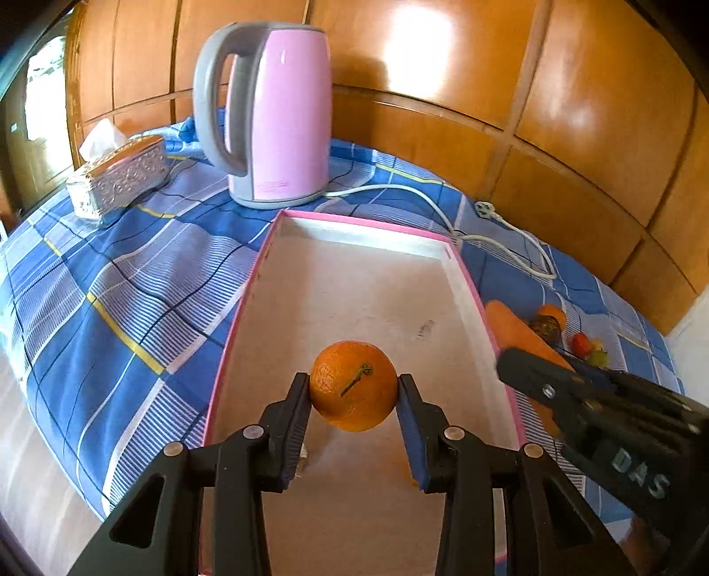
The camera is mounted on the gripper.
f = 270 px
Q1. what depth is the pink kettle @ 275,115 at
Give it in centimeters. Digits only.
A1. 23.0

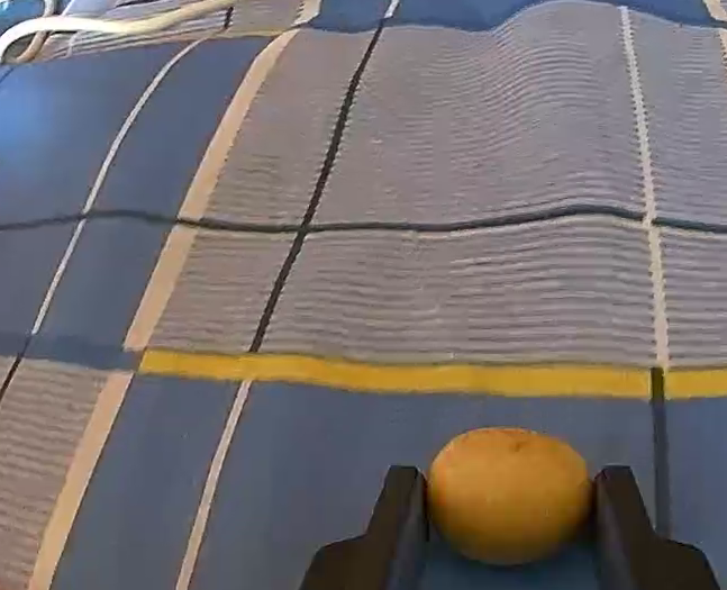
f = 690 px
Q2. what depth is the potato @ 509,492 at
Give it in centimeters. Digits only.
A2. 10.5

